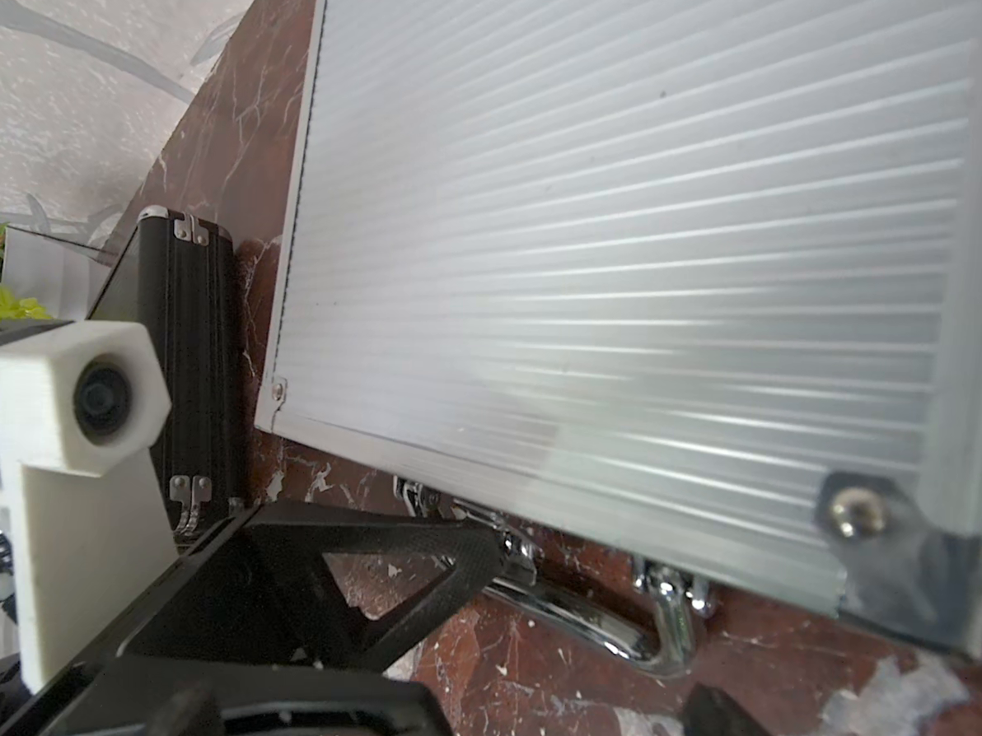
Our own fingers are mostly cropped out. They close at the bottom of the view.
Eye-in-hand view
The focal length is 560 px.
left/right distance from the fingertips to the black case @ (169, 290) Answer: left 18.0 centimetres
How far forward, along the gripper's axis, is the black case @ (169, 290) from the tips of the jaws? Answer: 28.4 centimetres
